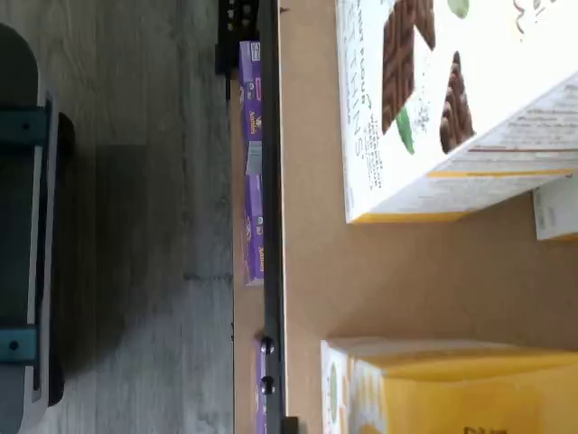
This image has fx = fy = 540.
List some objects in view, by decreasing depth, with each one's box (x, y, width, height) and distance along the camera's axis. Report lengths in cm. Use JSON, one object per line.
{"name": "purple box", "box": [239, 42, 23, 133], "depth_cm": 73.3}
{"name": "purple box", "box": [244, 175, 21, 111], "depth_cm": 70.1}
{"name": "purple box", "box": [254, 339, 12, 95], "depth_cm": 67.7}
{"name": "gray plastic cart", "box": [0, 24, 74, 410], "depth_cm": 60.2}

